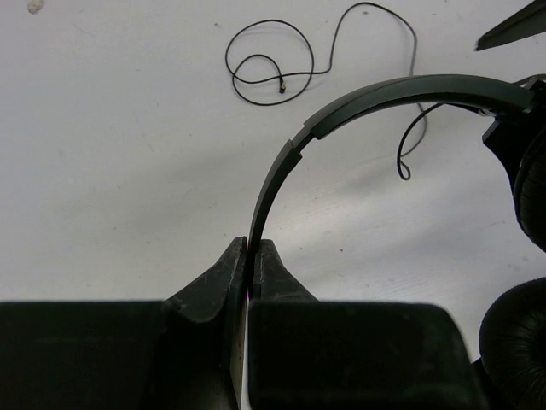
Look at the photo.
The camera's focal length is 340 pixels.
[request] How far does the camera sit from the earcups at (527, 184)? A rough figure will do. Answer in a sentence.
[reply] From the viewpoint of this photo, the earcups at (527, 184) are 11 cm away.
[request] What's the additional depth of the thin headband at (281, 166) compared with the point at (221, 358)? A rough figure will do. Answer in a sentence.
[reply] Along the optical axis, the thin headband at (281, 166) is offset behind the point at (221, 358) by 5 cm.
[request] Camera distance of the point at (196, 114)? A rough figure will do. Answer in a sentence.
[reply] The distance from the camera to the point at (196, 114) is 44 cm.
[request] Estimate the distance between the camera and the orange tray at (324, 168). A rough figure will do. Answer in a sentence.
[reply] I'd need a view that shows the orange tray, and this one doesn't.
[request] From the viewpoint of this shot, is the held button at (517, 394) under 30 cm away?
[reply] This photo doesn't show any held button.
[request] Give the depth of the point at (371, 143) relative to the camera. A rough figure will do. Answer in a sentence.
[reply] The point at (371, 143) has a depth from the camera of 43 cm.
